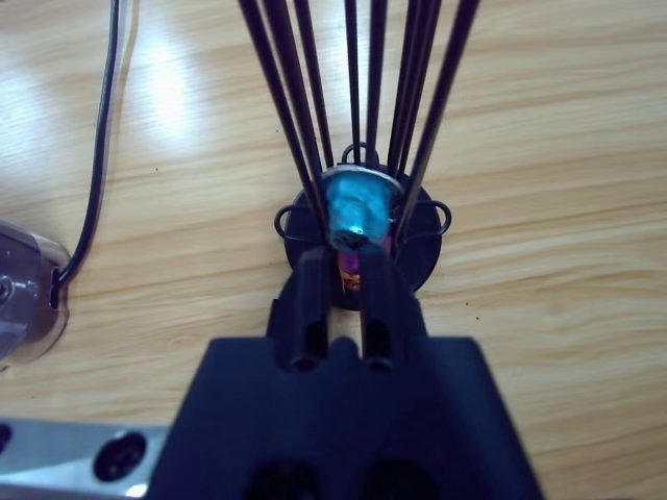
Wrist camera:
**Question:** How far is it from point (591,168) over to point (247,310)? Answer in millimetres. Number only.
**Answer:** 272

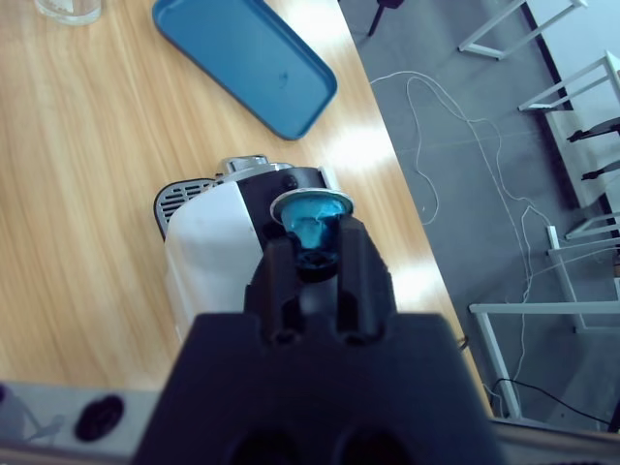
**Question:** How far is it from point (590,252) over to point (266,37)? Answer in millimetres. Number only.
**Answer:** 3530

